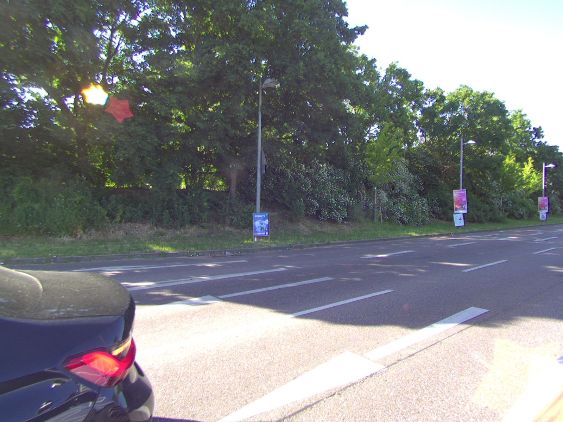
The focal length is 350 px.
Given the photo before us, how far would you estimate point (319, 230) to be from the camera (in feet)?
60.4

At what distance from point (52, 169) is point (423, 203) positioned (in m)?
24.6

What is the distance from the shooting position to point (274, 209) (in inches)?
776

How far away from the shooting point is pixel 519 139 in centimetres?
5044

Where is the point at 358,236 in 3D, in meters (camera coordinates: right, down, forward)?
(3.61, 1.17, 16.79)

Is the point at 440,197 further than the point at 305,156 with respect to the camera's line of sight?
Yes

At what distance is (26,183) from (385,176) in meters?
21.8

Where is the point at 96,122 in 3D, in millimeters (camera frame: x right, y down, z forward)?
(-6076, -2803, 11152)

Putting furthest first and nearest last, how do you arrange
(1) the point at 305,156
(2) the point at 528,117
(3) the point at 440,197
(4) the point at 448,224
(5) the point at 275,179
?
(2) the point at 528,117 → (3) the point at 440,197 → (4) the point at 448,224 → (1) the point at 305,156 → (5) the point at 275,179

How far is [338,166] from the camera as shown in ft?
82.1

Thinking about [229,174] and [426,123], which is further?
[426,123]

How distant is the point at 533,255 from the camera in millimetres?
11847

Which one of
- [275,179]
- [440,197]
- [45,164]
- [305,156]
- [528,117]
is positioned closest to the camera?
[45,164]

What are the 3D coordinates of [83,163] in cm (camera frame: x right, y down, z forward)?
(-921, -213, 1585)

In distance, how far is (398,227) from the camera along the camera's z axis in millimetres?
21793

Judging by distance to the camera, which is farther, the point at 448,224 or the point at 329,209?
the point at 448,224

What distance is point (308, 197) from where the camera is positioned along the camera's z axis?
67.7 ft

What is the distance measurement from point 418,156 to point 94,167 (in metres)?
25.5

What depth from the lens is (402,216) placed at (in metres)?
24.0

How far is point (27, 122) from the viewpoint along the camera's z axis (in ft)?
45.4

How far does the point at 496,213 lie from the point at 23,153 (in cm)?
3656

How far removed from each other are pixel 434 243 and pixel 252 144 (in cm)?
896

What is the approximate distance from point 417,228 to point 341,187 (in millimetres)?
5134
